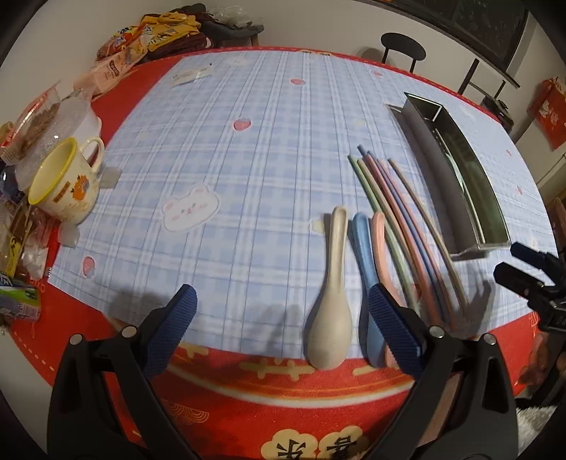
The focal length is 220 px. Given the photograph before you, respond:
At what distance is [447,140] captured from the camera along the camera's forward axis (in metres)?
0.285

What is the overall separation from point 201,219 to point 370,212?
0.178 m

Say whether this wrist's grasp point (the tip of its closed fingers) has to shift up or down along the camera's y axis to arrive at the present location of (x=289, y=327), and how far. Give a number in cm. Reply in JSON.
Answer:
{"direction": "down", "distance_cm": 5.0}

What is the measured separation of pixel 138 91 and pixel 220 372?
54.5cm

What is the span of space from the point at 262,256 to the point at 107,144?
1.105 feet

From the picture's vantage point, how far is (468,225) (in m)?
0.181

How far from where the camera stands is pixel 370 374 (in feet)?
0.496

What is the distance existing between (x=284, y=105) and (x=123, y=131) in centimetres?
27.8

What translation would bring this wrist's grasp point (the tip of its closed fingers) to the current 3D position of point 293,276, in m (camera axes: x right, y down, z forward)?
(0.010, 0.009, 0.059)

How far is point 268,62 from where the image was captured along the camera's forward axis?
37.5 centimetres

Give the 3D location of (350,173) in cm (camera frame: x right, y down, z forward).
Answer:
(7.9, -6.2, 24.2)

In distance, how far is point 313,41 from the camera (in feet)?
2.884

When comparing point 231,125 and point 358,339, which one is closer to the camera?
point 358,339

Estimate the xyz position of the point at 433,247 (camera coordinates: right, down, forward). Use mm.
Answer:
(172, 23, 206)

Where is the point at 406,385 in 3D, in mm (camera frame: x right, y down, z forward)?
(119, 153, 143)

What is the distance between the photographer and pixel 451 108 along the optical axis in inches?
14.22

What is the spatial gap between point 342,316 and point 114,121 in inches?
19.09

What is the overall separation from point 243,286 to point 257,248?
0.038 m

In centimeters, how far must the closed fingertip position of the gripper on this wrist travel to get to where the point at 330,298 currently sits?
6.3

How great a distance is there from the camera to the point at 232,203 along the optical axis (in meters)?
0.219

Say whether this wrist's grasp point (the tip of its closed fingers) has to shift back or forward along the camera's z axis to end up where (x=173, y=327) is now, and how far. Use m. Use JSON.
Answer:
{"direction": "back", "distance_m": 0.053}

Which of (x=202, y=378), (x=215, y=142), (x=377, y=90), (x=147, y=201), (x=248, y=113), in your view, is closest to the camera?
(x=202, y=378)

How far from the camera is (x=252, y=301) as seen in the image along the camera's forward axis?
179 mm

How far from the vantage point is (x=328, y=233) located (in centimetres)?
20.9

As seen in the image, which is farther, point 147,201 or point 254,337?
point 147,201

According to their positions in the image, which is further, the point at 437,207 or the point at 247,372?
the point at 437,207

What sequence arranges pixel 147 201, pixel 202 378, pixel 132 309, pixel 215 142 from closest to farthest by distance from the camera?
pixel 202 378
pixel 132 309
pixel 147 201
pixel 215 142
